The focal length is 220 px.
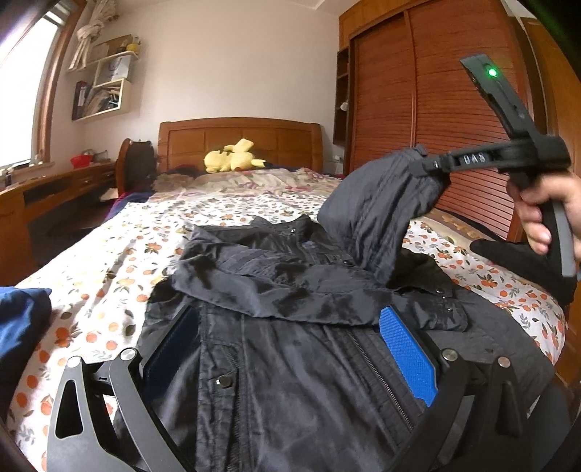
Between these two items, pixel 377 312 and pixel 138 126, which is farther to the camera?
pixel 138 126

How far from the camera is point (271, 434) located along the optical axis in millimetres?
132

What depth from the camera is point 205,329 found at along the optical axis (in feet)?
0.824

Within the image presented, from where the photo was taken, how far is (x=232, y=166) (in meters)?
1.590

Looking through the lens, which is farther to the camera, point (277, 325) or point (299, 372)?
point (277, 325)

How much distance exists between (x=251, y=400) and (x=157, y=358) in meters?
0.145

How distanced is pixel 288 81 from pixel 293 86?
0.245ft

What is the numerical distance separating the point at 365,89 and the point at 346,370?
1856 millimetres

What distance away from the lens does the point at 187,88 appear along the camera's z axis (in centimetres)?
148.3

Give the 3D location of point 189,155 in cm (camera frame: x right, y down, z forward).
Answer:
(-84.0, -73.8, 163.2)

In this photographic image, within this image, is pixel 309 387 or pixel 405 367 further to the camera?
pixel 309 387

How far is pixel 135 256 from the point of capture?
0.419 m

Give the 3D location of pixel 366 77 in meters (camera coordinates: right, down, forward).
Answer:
(0.595, -1.301, 1.318)

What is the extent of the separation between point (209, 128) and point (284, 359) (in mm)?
1928

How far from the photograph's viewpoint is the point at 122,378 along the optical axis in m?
0.048

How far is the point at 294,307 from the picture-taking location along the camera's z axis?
29.2 centimetres

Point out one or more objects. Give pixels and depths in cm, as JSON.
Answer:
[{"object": "yellow plush toy", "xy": [232, 156], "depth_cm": 161.0}, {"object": "bed", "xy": [109, 261], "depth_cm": 38.4}, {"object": "wooden headboard", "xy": [238, 134], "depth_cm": 172.3}]

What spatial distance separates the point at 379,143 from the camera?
135.0 cm
